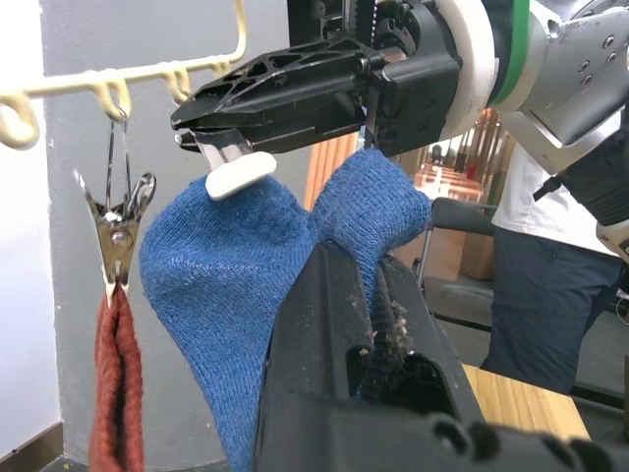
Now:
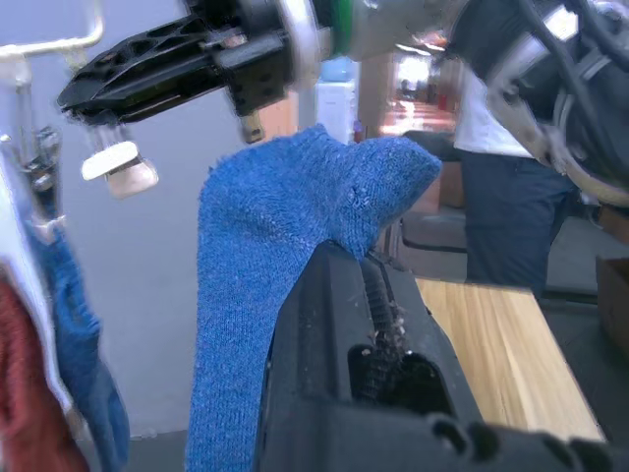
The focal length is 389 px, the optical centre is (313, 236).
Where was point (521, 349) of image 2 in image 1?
hidden
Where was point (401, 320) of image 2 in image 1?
on the gripper
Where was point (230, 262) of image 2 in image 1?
hidden
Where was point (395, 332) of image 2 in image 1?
on the gripper
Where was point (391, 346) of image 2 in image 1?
on the gripper
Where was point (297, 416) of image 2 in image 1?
on the gripper
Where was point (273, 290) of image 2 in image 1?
hidden
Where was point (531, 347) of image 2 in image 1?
hidden
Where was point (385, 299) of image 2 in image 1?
on the gripper
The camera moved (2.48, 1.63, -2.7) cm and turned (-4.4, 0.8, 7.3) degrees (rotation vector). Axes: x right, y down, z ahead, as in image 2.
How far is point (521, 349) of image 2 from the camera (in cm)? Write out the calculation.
In image 1: hidden, so can't triangulate
Depth ≈ 34.0 cm
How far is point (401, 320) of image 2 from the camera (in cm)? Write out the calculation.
In image 1: it moves with the camera, so can't triangulate
Depth ≈ 6.7 cm
